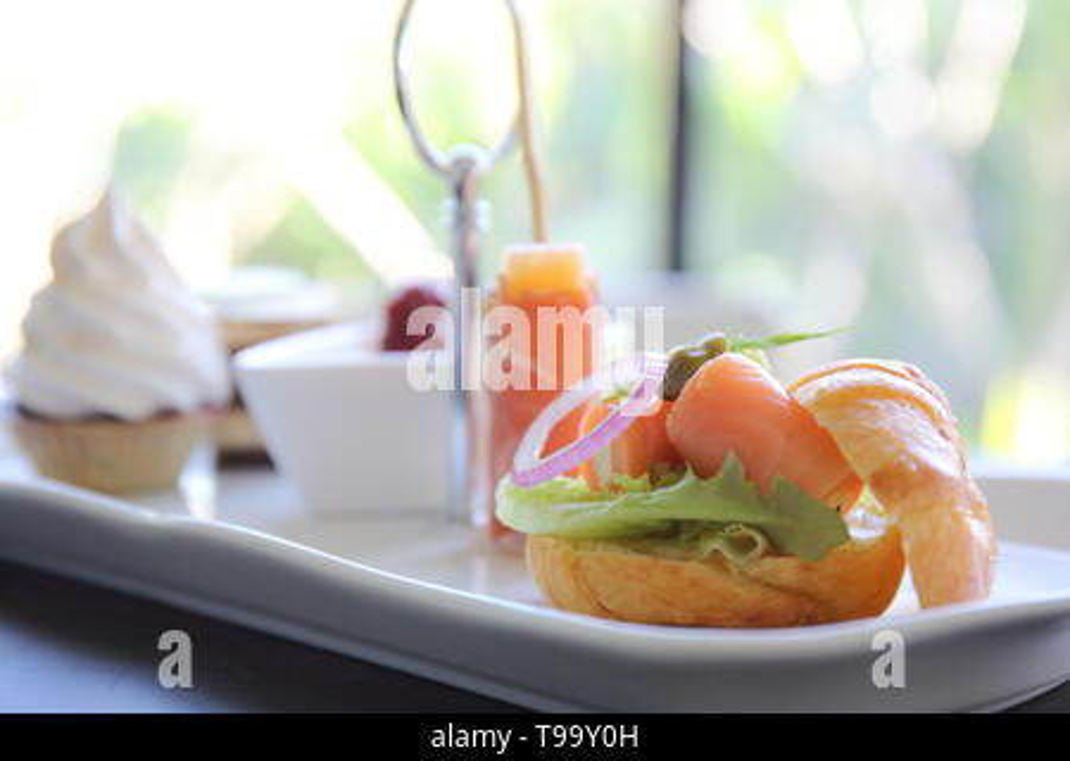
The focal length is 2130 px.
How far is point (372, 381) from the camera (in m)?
0.47
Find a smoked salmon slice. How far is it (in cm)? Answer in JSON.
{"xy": [757, 431], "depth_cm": 34.9}
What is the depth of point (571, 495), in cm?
36.9
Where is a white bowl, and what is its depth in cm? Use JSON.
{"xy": [348, 422], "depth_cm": 47.0}
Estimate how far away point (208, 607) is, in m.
0.38
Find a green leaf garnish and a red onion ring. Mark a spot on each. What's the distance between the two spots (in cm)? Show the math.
Green leaf garnish: pixel (674, 510), depth ≈ 34.8 cm
Red onion ring: pixel (600, 434), depth ≈ 36.7 cm
Offset across the image ≈ 1.7 cm
Depth offset = 36.7 − 34.8 = 1.9 cm
Total distance = √(offset across the image² + depth offset²) = √(1.7² + 1.9²) = 2.5 cm
